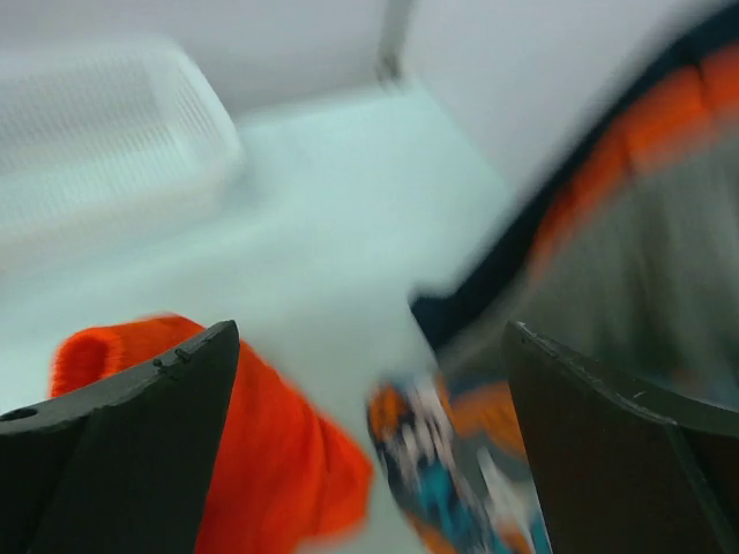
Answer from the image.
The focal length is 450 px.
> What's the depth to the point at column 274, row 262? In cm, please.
Approx. 56.1cm.
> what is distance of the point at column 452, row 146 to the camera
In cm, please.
Approx. 73.0cm.
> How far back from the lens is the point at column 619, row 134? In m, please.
Approx. 0.254m.
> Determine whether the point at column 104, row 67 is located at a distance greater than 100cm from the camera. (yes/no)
No.
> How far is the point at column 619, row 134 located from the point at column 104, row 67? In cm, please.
Approx. 61.8cm.
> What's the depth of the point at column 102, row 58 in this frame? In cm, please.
Approx. 57.1cm.
